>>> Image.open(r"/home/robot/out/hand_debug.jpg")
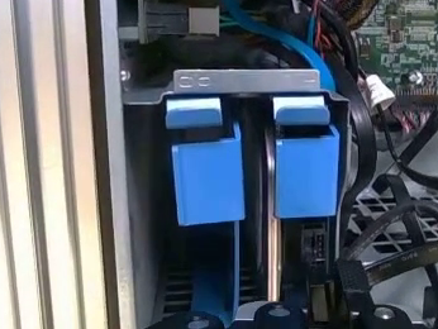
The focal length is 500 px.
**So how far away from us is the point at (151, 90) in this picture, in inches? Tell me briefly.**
Close to 6.3 inches.

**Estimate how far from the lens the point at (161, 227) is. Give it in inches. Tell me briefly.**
Depth: 10.2 inches.

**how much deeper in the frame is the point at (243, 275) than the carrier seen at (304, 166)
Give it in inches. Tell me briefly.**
Looks like 2.0 inches.

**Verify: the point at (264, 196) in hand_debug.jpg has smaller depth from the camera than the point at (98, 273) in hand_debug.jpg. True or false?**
True.

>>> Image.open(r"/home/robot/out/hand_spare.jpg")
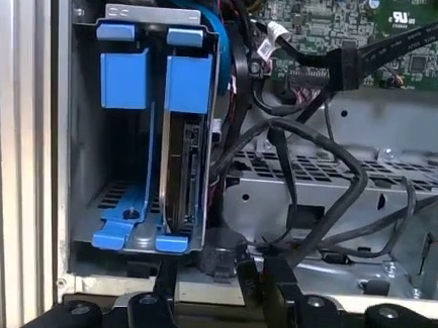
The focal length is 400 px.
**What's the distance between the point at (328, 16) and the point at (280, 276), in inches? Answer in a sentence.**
The distance is about 9.4 inches.

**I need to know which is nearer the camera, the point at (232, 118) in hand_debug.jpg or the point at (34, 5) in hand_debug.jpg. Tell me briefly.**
Looks like the point at (232, 118) in hand_debug.jpg.

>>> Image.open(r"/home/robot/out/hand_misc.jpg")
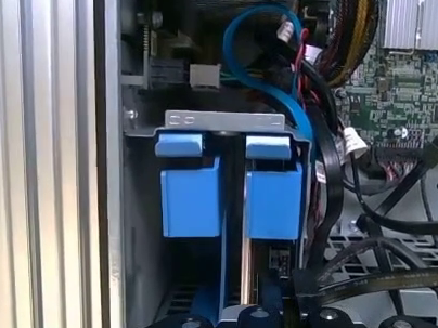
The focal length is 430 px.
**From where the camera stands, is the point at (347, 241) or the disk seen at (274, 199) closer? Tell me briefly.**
the disk seen at (274, 199)

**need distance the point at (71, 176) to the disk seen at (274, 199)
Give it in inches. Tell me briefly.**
Around 8.3 inches, point to point.

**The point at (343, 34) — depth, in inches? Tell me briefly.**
Maybe 8.4 inches.

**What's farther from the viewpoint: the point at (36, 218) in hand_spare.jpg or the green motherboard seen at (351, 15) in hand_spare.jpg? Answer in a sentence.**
The point at (36, 218) in hand_spare.jpg sits farther back.

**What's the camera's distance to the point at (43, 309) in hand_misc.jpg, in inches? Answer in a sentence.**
It's roughly 13.6 inches from the lens.

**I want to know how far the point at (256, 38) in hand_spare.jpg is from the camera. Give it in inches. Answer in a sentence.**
It's about 9.8 inches away.

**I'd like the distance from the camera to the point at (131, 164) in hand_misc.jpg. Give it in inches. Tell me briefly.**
Approximately 6.4 inches.

